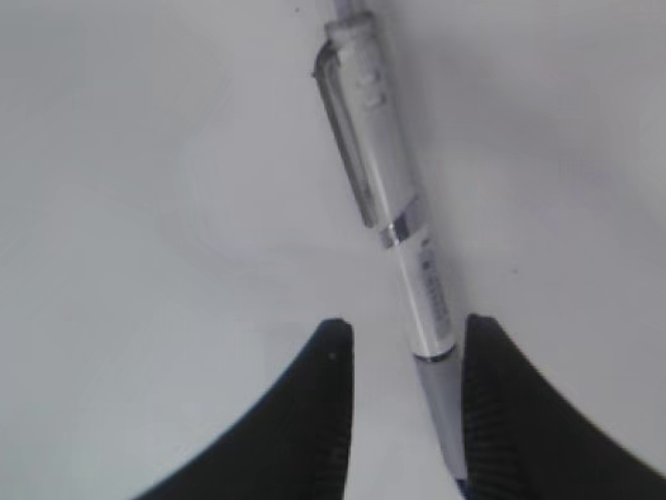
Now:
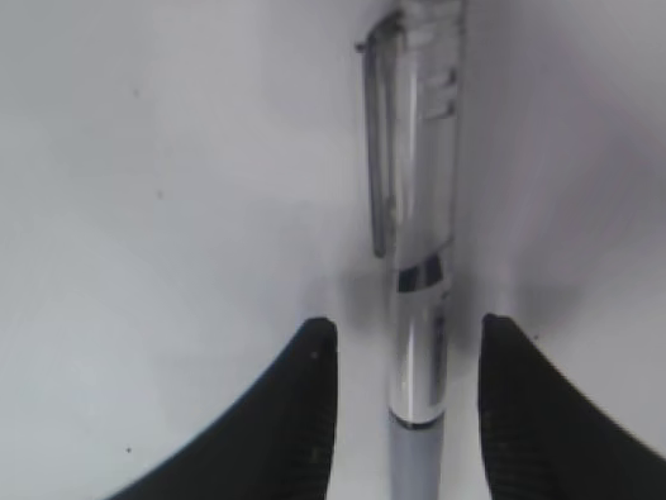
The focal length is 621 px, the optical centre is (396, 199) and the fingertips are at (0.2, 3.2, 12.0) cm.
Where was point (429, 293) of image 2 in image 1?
[410, 243]
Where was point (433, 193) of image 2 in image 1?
[390, 162]
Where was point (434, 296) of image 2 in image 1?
[415, 245]
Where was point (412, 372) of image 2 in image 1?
[417, 313]
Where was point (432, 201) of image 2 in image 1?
[391, 170]
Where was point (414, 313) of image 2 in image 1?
[403, 263]
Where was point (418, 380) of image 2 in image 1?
[423, 319]
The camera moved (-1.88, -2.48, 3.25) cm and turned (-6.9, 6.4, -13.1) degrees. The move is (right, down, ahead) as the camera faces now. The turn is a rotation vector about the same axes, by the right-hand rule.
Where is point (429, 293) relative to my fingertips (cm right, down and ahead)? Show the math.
Same point in image 1: (410, 243)
Lens distortion: small
Corrected for the turn = (410, 243) rotated by (6.9, -6.4, 13.1) degrees = (339, 163)
Shift in y = 163 - 293 = -130 px
Pixels from centre = 163 - 199 = -36 px
Depth = (focal length * move down - pixels from centre * move ahead) / shift = (621 * (-2.48) - (-36) * 3.25) / (-130) = (-1540.08 - (-117)) / (-130) = -1423.08 / (-130) = 10.9 cm
Right of the camera = (x - centre x) * depth / focal length = (429 - 396) * 10.9 / 621 = 0.6 cm
Down from the camera = (y - centre y) * depth / focal length = (293 - 199) * 10.9 / 621 = 1.6 cm
From the fingertips = (right, down, depth) - fingertips = (0.6, 1.6, 10.9) - (0.2, 3.2, 12.0) = (0.4, -1.6, -1.1) cm
Would the fingertips close on that exact spot? no
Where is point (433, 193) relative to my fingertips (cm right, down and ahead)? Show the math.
Same point in image 1: (390, 162)
Lens distortion: small
Corrected for the turn = (390, 162) rotated by (6.9, -6.4, 13.1) degrees = (338, 78)
Shift in y = 78 - 193 = -115 px
Pixels from centre = 78 - 199 = -121 px
Depth = (focal length * move down - pixels from centre * move ahead) / shift = (621 * (-2.48) - (-121) * 3.25) / (-115) = (-1540.08 - (-393.25)) / (-115) = -1146.83 / (-115) = 10.0 cm
Right of the camera = (x - centre x) * depth / focal length = (433 - 396) * 10.0 / 621 = 0.6 cm
Down from the camera = (y - centre y) * depth / focal length = (193 - 199) * 10.0 / 621 = -0.1 cm
From the fingertips = (right, down, depth) - fingertips = (0.6, -0.1, 10.0) - (0.2, 3.2, 12.0) = (0.4, -3.3, -2.0) cm
Would the fingertips close on that exact spot? no
